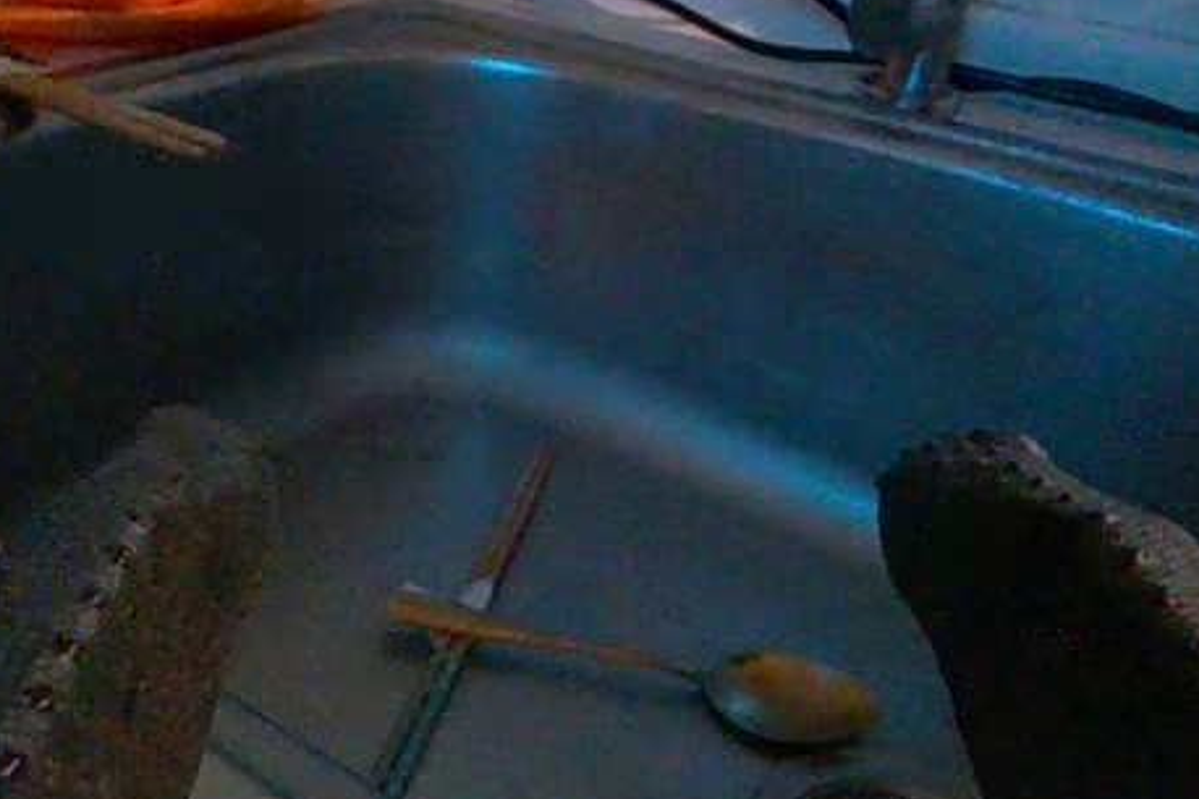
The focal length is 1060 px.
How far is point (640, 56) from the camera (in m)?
0.479
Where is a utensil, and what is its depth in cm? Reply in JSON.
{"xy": [404, 750], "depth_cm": 37.2}
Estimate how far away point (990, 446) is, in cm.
8.9
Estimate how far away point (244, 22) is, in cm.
46.3
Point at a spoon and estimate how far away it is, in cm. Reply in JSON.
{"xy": [784, 698], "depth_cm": 38.9}
